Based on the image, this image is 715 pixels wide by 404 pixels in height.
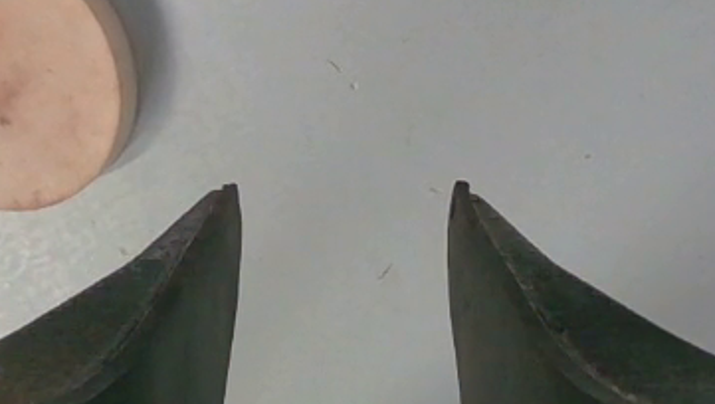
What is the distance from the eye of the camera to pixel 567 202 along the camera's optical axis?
0.842 ft

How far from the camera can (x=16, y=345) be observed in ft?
0.277

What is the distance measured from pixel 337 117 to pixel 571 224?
77 mm

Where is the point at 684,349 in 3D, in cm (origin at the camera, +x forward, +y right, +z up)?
(8.3, 3.1, -1.4)

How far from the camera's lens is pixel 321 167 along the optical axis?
0.263 m

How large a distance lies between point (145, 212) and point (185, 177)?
0.065ft

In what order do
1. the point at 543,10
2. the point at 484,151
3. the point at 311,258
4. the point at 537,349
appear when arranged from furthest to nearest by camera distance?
the point at 311,258 > the point at 484,151 > the point at 543,10 > the point at 537,349

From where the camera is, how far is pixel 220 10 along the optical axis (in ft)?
0.800

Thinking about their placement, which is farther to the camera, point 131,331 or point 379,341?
point 379,341

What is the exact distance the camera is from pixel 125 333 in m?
0.086

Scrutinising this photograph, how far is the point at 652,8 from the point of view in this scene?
0.745 feet

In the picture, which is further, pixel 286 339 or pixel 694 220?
pixel 286 339

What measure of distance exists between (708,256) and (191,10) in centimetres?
17.0

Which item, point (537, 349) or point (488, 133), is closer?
point (537, 349)

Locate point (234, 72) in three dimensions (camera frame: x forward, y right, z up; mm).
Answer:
(252, -37, 39)

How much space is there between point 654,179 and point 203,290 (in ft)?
0.584

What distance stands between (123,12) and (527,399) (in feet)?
0.652

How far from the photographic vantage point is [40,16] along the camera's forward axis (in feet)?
0.782

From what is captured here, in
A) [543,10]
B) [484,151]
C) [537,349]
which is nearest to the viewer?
[537,349]

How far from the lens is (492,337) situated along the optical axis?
10.5 cm

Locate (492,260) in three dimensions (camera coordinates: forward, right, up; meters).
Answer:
(0.108, 0.017, -0.007)

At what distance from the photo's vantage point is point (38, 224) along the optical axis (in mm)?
288

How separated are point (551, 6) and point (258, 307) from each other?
0.450ft
